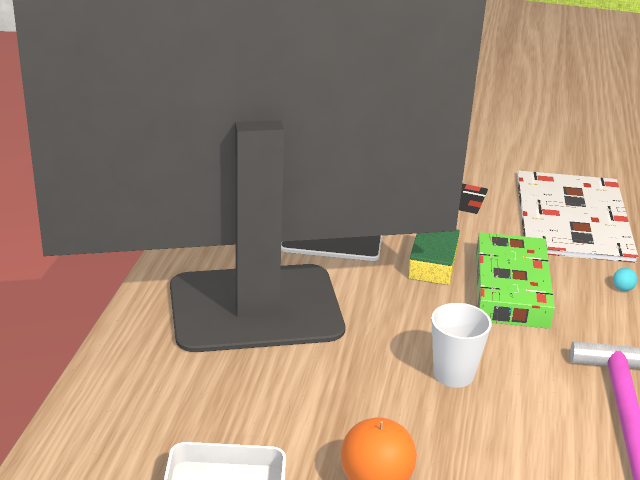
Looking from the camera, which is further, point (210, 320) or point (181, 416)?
point (210, 320)

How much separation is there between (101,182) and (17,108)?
2601 mm

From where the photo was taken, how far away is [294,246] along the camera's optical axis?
1.51m

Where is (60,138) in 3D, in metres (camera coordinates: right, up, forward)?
(-0.301, 0.118, 1.210)

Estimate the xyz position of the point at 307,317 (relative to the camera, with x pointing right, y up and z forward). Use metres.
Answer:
(-0.016, -0.102, 1.368)

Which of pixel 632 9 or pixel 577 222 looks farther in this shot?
pixel 632 9

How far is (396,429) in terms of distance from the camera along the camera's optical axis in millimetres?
1103

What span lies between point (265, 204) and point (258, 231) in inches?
1.55

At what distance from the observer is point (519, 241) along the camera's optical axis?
1500mm

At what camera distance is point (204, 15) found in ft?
3.81

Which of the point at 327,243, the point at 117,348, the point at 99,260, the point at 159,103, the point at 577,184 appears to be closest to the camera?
the point at 159,103

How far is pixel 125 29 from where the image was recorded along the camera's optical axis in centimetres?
115.4

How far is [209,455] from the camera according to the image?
1.14m

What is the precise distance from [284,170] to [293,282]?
8.14 inches

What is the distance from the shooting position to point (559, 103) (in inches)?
78.43

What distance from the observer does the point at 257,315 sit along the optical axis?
4.479 ft

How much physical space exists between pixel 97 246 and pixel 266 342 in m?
0.24
